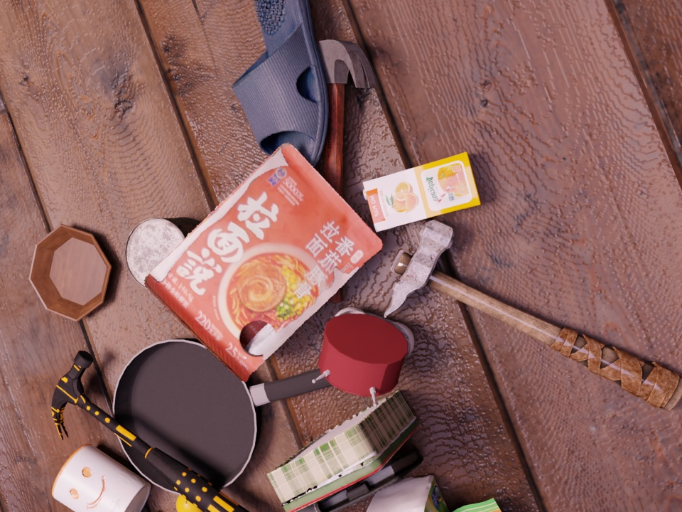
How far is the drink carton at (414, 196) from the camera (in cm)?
73.3
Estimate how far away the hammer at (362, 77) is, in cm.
75.4
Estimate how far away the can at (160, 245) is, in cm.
82.4
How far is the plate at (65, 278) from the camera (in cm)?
90.3
